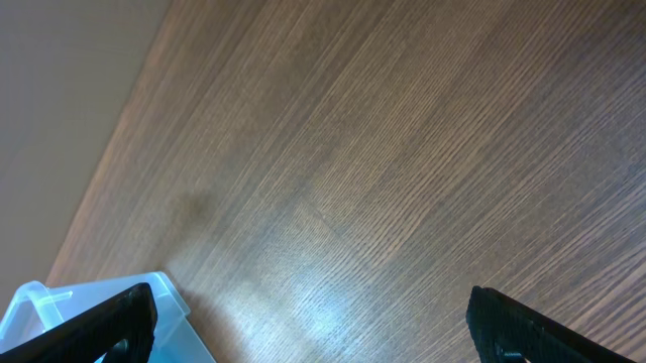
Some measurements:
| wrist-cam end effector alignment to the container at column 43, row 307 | Left by 24.1 centimeters, down by 14.7 centimeters. |
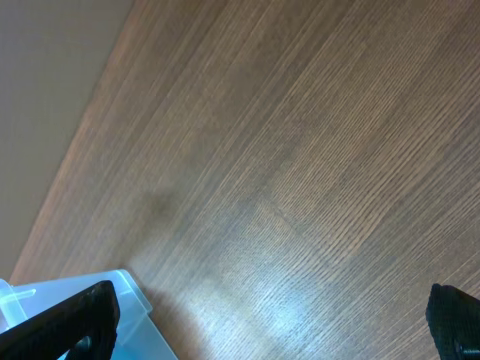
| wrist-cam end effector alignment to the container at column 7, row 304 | Left by 24.2 centimeters, down by 14.7 centimeters. |
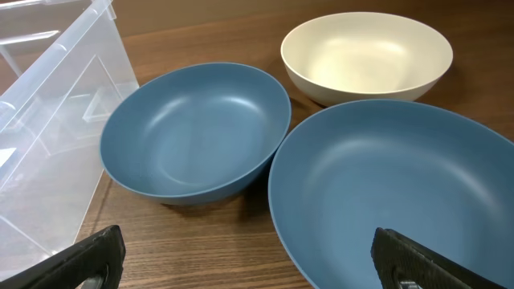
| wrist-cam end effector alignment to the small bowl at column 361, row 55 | Right by 16.1 centimeters, up by 2.9 centimeters. |
